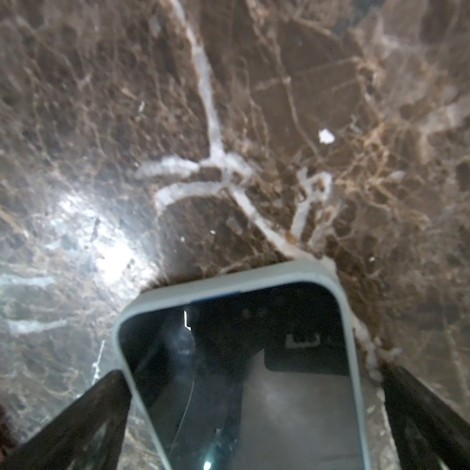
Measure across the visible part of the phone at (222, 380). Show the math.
Actual size ≈ 7.5 cm
Edges: (133, 393), (357, 361)
Apparent size = sqrt((357 - 133)^2 + (393 - 361)^2) = 226 px
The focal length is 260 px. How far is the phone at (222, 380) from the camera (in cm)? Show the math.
Distance from the camera = focal length * actual size / apparent size = 260 * 7.5 / 226 = 8.6 cm
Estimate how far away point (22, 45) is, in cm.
7.2
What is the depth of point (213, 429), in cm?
9.7
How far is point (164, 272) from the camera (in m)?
0.09
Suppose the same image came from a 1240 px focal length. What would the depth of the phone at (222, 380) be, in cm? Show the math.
Distance from the camera = focal length * actual size / apparent size = 1240 * 7.5 / 226 = 41.2 cm
